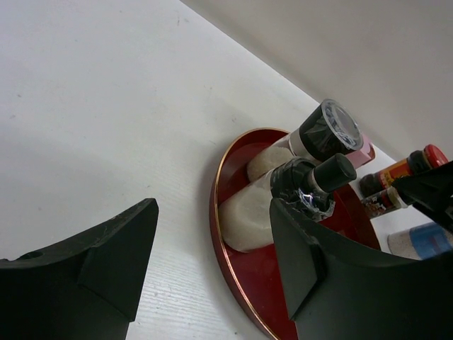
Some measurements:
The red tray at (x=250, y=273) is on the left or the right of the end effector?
Right.

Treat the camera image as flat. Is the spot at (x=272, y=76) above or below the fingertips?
Above.

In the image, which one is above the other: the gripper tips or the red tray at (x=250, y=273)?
The gripper tips.

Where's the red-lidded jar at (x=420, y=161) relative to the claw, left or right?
Right.

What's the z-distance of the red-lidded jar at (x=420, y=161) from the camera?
About 44.7 cm.

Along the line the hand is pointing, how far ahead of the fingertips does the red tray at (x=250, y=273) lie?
About 2.3 cm.

